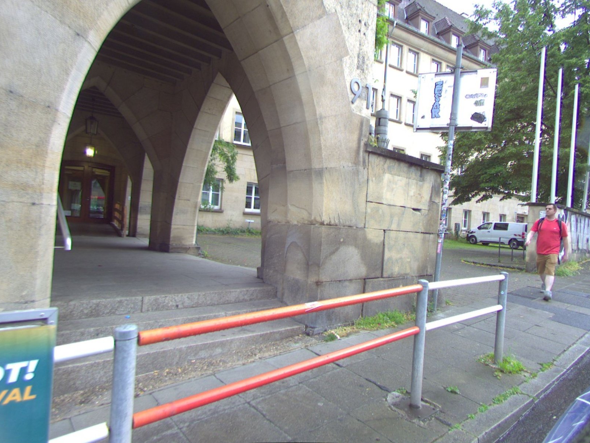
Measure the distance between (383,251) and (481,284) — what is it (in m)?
4.15

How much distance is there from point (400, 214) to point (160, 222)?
17.2 feet

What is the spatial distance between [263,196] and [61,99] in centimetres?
308

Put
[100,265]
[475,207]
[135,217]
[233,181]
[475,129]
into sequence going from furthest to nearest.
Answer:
[475,207] > [475,129] > [135,217] > [233,181] > [100,265]

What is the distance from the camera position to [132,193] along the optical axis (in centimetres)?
1175

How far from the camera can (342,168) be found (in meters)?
4.26

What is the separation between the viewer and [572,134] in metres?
15.1

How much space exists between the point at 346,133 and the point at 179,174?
4450 millimetres

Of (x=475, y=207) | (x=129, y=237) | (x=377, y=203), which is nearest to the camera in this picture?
(x=377, y=203)

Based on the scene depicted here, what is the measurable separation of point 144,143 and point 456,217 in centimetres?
2897

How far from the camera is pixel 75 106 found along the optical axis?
2668 millimetres

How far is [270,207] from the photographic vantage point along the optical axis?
191 inches

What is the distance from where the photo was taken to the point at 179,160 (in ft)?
24.9

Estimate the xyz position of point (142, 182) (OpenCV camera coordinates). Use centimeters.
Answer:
(-473, -117, 1133)

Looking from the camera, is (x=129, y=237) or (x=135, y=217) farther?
(x=135, y=217)

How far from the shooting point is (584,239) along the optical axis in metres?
12.0

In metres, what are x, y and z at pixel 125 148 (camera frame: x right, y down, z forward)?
(-5.39, -2.23, 11.59)

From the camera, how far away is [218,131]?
7.54 m

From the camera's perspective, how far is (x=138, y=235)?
1157 centimetres

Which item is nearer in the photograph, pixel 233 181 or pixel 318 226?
pixel 318 226

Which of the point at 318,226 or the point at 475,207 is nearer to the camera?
the point at 318,226

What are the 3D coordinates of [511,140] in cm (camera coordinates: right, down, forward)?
(1013, -363, 1712)

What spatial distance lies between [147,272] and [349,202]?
108 inches
